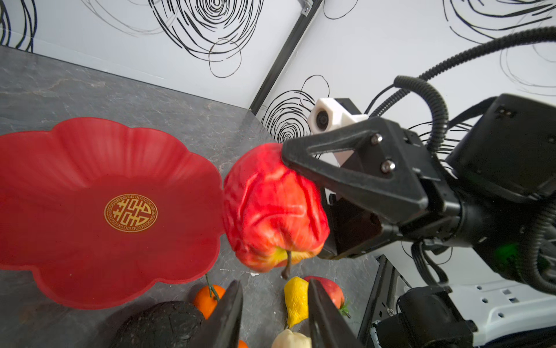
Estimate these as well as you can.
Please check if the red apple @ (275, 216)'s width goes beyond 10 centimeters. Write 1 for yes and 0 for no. 0
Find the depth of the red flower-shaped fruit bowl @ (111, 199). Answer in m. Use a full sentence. In this image, the depth of the red flower-shaped fruit bowl @ (111, 199) is roughly 0.262 meters.
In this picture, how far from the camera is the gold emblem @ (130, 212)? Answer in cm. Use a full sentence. Along the camera's viewing axis, the gold emblem @ (130, 212) is 26.7 centimeters out.
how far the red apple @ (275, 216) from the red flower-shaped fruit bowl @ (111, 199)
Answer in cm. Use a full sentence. The real-world distance between the red apple @ (275, 216) and the red flower-shaped fruit bowl @ (111, 199) is approximately 27.6 centimeters.
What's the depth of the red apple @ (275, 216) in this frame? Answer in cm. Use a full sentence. Measured from the camera, the red apple @ (275, 216) is 10.0 centimeters away.
